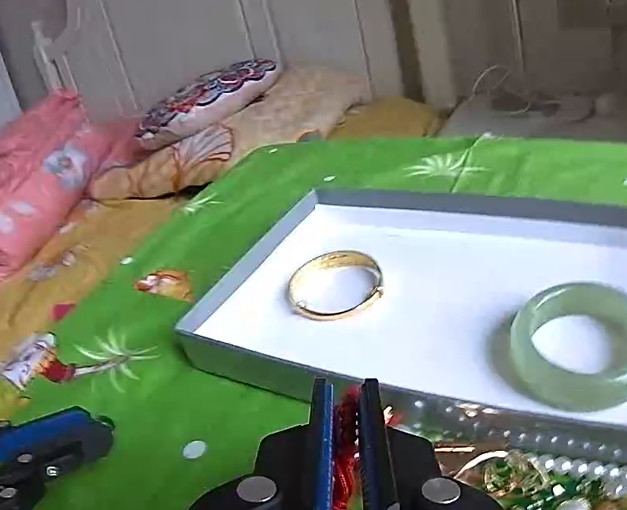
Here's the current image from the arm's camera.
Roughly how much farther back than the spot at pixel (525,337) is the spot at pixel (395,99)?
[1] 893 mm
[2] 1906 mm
1
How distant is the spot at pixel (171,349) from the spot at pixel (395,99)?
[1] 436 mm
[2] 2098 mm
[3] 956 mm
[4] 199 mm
3
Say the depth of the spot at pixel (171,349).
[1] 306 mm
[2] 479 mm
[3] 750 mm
1
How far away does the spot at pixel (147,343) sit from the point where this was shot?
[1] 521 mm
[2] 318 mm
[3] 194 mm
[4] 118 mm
2
